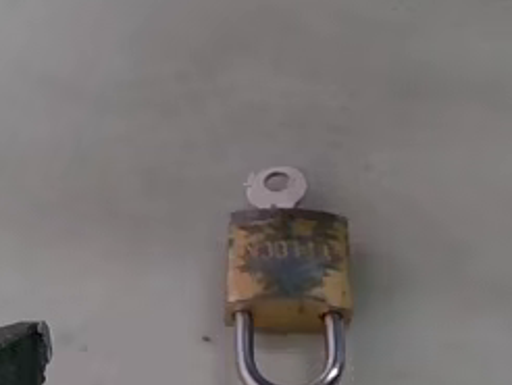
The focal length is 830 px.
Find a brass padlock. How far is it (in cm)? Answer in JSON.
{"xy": [288, 254], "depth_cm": 15.9}
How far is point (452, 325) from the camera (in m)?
0.160
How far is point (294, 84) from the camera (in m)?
0.199
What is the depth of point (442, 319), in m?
0.161
